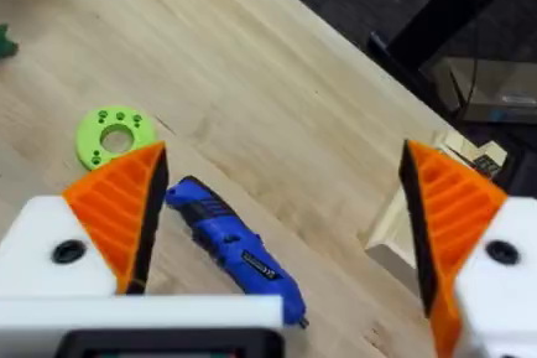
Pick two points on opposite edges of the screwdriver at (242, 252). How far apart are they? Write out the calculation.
Physical size: about 5.2 cm
Edges: (224, 270), (259, 237)
Size in the image = sqrt((259 - 224)^2 + (270 - 237)^2) = 48 px
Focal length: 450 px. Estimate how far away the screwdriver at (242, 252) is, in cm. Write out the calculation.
Depth = focal length * physical size / size in the image = 450 * 5.2 / 48 = 48.8 cm
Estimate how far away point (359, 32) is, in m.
1.98
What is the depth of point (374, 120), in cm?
68.3
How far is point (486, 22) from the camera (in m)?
2.27
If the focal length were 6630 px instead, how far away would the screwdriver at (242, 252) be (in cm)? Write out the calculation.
Depth = focal length * physical size / size in the image = 6630 * 5.2 / 48 = 718.2 cm
